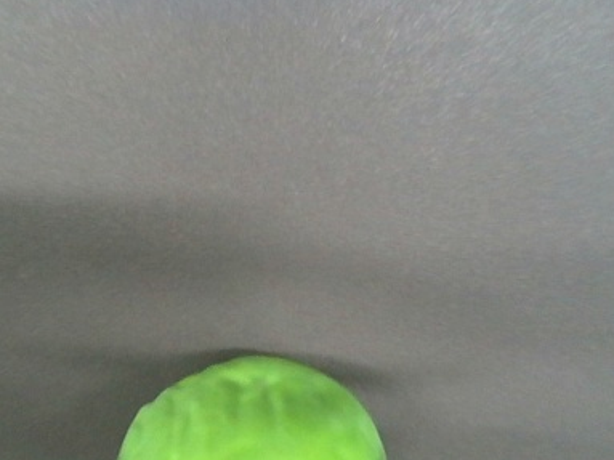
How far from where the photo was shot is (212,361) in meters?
0.170

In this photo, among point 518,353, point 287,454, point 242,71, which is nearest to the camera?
point 287,454

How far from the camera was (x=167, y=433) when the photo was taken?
132 millimetres

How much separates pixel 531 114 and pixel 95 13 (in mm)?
114

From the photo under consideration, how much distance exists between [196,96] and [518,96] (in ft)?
0.272

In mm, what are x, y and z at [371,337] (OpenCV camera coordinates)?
(18, 30, 174)

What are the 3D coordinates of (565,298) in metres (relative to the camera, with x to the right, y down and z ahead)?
(0.071, 0.019, 0.178)

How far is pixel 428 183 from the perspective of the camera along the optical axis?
169mm

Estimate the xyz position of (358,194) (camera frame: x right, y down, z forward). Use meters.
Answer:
(0.013, -0.009, 0.167)

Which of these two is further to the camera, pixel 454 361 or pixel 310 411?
pixel 454 361

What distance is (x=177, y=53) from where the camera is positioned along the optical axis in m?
0.156

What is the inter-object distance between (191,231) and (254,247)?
17mm

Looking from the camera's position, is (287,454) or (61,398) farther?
(61,398)

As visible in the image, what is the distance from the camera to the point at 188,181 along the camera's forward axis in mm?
162

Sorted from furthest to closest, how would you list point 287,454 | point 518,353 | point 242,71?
point 518,353
point 242,71
point 287,454

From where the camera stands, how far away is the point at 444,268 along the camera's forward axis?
0.173 m

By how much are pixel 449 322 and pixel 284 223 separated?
54 mm

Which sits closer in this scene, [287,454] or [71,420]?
[287,454]

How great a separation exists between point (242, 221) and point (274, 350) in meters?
0.037

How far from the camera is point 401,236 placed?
170 millimetres

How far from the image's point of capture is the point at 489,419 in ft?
0.597

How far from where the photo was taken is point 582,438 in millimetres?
186

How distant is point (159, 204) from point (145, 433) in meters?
0.059
